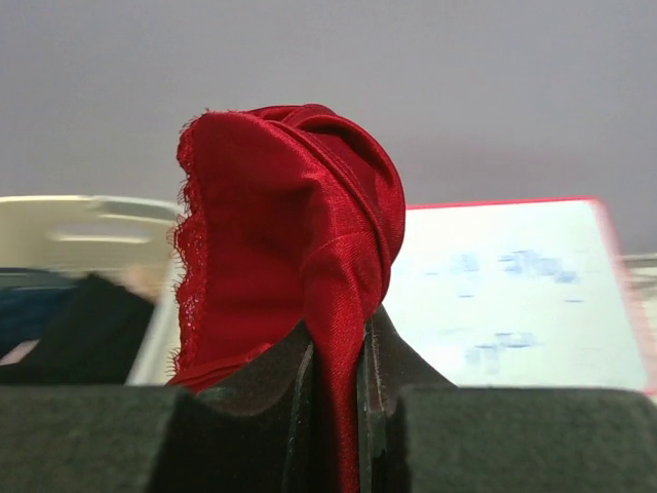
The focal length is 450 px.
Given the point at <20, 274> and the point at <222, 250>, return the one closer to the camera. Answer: In the comparison between the point at <20, 274> and the point at <222, 250>, the closer to the camera is the point at <222, 250>.
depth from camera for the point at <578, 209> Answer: The depth at the point at <578, 209> is 64.8 centimeters.
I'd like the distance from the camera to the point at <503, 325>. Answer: The camera is separated from the point at <503, 325> by 56.9 centimeters.
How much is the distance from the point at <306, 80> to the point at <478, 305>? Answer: The point at <306, 80> and the point at <478, 305> sit about 36.4 centimeters from each other.
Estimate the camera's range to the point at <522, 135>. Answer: Along the camera's viewing axis, the point at <522, 135> is 63.2 centimeters out.
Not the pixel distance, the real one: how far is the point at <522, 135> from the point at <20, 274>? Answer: In the real scene, the point at <522, 135> and the point at <20, 274> are separated by 67.2 centimeters, point to point.
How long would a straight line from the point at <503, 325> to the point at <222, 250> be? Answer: A straight line from the point at <503, 325> to the point at <222, 250> would be 48.9 centimeters long.
